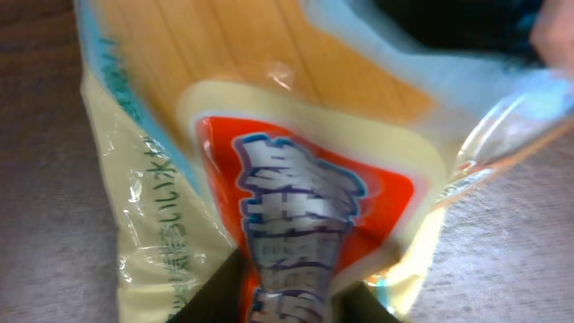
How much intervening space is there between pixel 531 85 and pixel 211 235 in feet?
0.378

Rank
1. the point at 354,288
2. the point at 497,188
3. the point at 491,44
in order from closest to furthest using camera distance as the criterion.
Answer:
the point at 354,288
the point at 491,44
the point at 497,188

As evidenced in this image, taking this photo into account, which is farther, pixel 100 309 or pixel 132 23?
pixel 100 309

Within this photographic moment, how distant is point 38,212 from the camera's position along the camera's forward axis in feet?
0.332

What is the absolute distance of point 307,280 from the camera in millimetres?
83

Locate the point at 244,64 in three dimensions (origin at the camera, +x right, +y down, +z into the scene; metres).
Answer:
(-0.012, -0.029, 0.086)

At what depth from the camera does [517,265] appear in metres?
0.120

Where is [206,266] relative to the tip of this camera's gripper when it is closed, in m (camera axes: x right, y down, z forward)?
(-0.026, 0.001, 0.005)

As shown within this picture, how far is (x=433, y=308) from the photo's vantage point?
0.409 feet

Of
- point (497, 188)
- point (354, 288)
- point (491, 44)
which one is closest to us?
point (354, 288)

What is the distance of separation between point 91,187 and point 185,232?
1.42 inches

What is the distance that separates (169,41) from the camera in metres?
0.082

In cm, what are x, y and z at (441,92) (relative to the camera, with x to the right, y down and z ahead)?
(5.1, -2.2, 9.3)

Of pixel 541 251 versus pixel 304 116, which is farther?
pixel 541 251

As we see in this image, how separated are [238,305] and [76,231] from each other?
0.230ft

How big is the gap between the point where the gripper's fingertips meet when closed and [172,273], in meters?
0.041

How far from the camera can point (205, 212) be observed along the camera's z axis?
0.097 m

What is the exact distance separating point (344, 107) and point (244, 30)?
3.8cm

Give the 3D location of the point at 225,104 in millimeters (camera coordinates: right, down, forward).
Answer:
(-18, -17, 90)

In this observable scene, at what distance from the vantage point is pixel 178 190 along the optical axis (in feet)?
0.314

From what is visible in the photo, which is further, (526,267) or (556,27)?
(526,267)

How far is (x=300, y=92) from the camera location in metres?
0.091

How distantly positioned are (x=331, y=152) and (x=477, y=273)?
0.085 m

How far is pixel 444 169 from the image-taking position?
101 millimetres

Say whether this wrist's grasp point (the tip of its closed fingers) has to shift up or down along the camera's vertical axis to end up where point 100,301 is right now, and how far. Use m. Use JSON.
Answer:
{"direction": "down", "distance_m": 0.021}

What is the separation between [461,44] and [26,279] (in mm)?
173

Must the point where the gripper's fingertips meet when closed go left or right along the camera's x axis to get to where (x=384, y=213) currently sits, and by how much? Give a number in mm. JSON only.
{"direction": "right", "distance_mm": 35}
